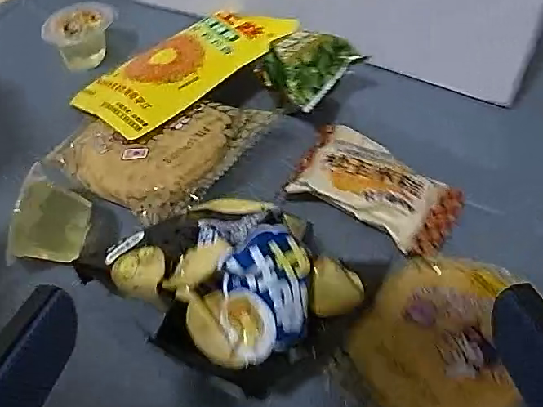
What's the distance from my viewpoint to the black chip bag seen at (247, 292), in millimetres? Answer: Approximately 145 millimetres.
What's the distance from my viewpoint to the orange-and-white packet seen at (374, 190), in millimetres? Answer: Approximately 223 millimetres.
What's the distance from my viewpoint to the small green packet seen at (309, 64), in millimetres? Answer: Approximately 260 millimetres.
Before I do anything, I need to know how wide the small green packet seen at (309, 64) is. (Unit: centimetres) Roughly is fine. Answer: About 5 centimetres.
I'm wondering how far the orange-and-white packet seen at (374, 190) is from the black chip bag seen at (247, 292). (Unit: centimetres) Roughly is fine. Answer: They're about 10 centimetres apart.
